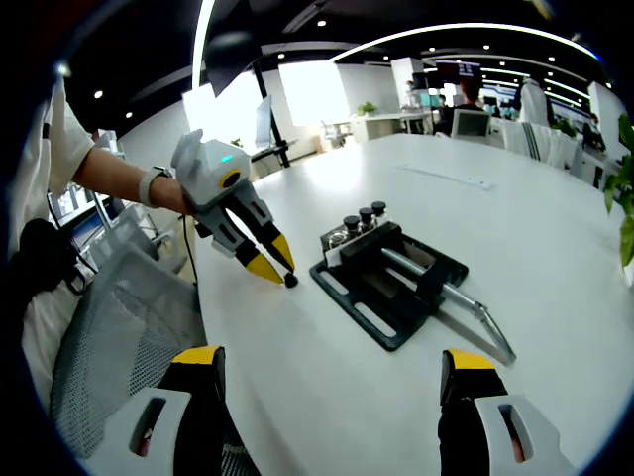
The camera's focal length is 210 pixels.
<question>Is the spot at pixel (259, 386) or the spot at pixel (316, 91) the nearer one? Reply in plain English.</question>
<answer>The spot at pixel (259, 386) is nearer the lens.</answer>
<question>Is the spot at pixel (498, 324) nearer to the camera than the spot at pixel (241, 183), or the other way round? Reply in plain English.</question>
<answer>That would be the spot at pixel (498, 324).</answer>
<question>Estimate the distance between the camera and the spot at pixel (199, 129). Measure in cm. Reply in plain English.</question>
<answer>Estimated at 15.7 centimetres.</answer>
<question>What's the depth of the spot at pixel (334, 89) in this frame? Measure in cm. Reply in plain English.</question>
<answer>About 417.3 centimetres.</answer>
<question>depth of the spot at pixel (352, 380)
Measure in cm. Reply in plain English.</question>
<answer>It's roughly 15.7 centimetres from the lens.</answer>
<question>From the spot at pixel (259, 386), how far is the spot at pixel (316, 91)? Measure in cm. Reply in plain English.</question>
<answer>Close to 560.6 centimetres.</answer>
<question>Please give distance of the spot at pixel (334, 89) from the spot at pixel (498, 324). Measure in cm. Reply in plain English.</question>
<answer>They're about 583.2 centimetres apart.</answer>
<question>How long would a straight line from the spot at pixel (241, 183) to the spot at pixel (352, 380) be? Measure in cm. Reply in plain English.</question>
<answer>Around 24.0 centimetres.</answer>
